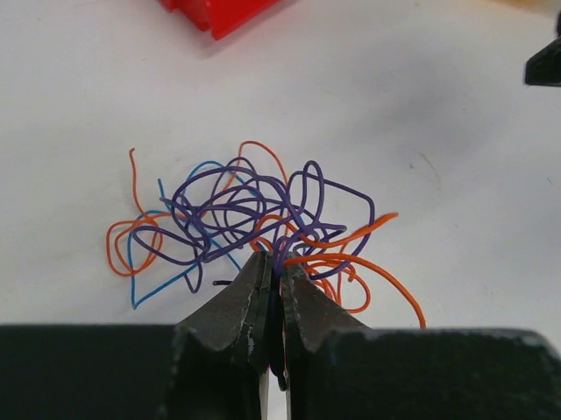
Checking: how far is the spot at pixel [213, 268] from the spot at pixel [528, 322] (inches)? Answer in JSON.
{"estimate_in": 10.0}

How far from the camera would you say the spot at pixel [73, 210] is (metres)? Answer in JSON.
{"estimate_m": 0.246}

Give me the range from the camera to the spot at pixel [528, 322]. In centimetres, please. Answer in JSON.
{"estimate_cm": 30.4}

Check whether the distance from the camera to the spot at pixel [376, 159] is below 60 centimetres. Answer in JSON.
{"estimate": true}

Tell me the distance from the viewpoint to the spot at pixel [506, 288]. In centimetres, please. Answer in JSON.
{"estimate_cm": 30.8}

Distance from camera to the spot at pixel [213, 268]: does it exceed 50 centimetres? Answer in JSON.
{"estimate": false}

